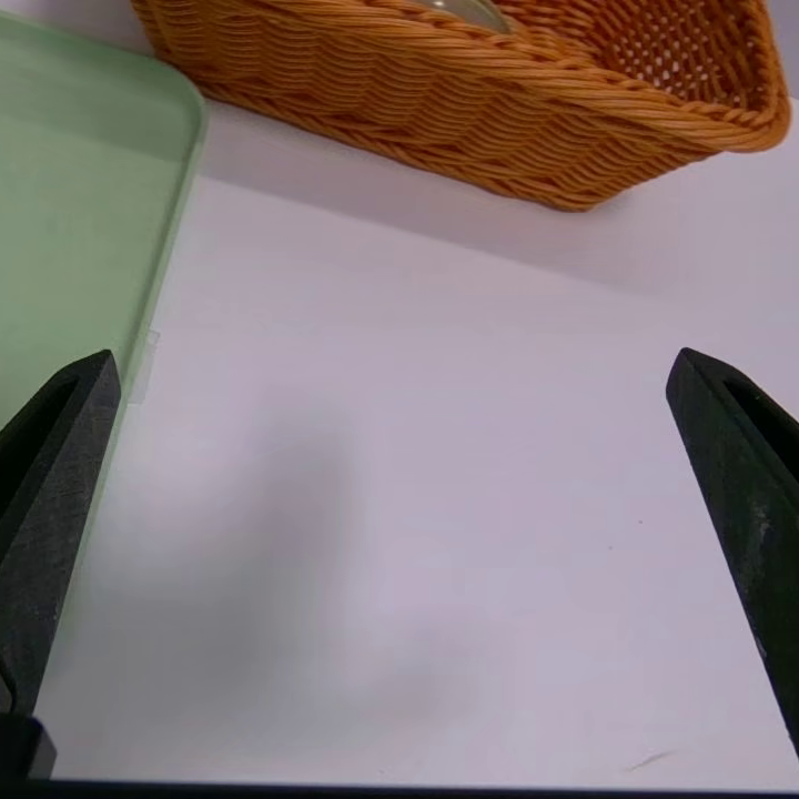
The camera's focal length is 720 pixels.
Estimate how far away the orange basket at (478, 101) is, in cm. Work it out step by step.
True span ~ 23.6 cm
Opposite edges: (233, 105), (791, 105)
Apparent span = 791 - 233 = 558 px
Distance from the camera = focal length * true span / apparent span = 720 * 23.6 / 558 = 30.5 cm
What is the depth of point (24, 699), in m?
0.08
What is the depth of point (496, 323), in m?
0.31
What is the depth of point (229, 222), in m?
0.30
